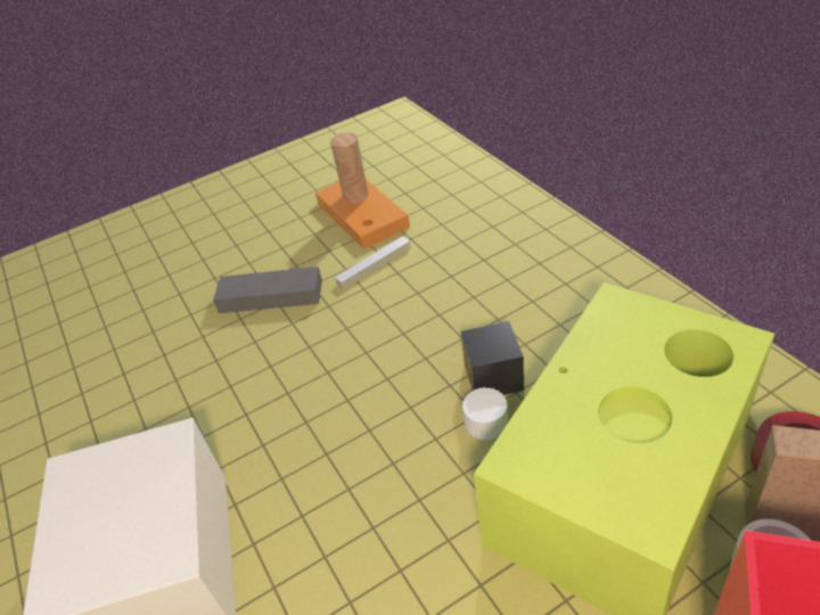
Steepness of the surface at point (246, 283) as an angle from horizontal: 0 deg
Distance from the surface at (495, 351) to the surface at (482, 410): 4.1 cm
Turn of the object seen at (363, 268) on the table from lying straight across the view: 39 deg
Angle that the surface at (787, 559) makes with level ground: 90 deg
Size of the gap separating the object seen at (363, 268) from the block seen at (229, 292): 1.3 cm
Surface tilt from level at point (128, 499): 0 deg
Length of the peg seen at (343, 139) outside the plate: 5.9 cm
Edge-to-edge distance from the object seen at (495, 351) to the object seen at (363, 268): 13.2 cm
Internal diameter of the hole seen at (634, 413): 3.7 cm
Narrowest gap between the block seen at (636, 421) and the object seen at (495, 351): 3.1 cm
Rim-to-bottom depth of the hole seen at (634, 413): 0.7 cm
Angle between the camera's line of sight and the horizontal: 42 deg
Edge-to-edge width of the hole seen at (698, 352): 3.6 cm
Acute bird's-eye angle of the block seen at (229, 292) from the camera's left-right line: 0 deg
